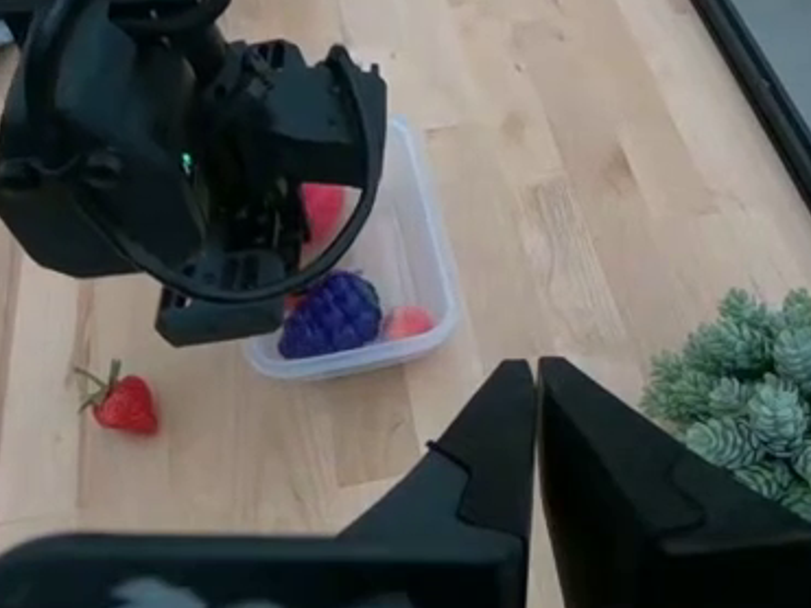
Input: Which way does the small strawberry at (x=121, y=401) slide in the picture if it's pulled toward the red fruit at (x=407, y=320), left or right?
Output: right
Input: Moving from the small strawberry at (x=121, y=401) to the red fruit at (x=407, y=320), does the horizontal pixel coordinate increase?
Output: yes
